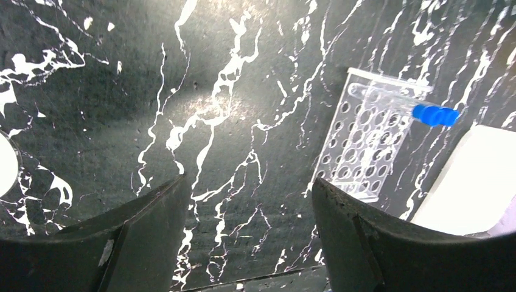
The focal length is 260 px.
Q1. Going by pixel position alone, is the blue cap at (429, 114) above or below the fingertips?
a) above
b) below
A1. a)

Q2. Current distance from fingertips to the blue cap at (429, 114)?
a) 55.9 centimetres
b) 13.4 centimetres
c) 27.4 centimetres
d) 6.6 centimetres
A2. b)

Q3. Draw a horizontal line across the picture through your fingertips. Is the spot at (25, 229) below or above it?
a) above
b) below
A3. b)

